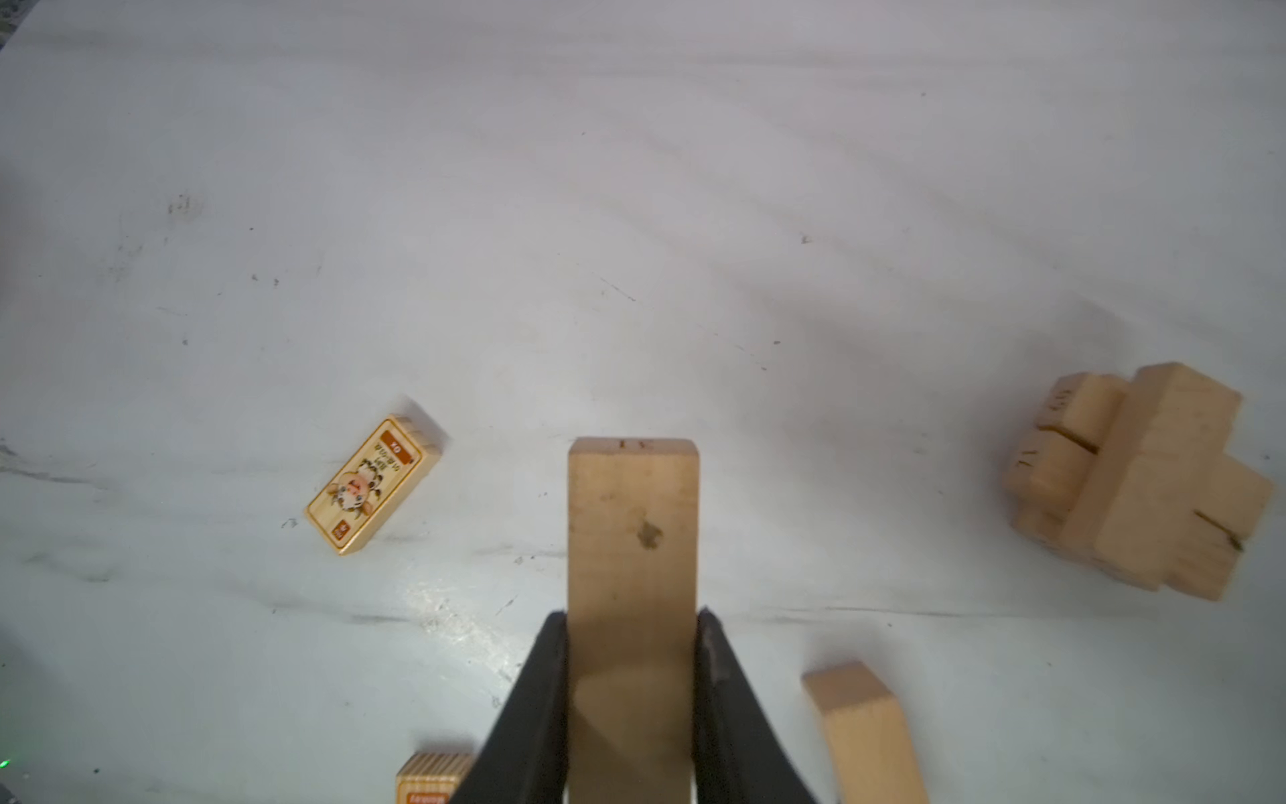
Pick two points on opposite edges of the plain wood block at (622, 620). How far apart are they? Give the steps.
Actual span ≈ 2.4 cm
Edge pixels: (565, 620), (697, 620)
Span in pixels = 697 − 565 = 132 px
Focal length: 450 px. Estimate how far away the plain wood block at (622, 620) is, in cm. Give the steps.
Depth = focal length × actual span / span in pixels = 450 × 2.4 / 132 = 8.2 cm
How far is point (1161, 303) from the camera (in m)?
0.212
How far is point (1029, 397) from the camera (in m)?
0.211
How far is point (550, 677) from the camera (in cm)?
7.4
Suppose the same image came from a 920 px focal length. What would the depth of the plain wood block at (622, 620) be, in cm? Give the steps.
Depth = focal length × actual span / span in pixels = 920 × 2.4 / 132 = 16.7 cm
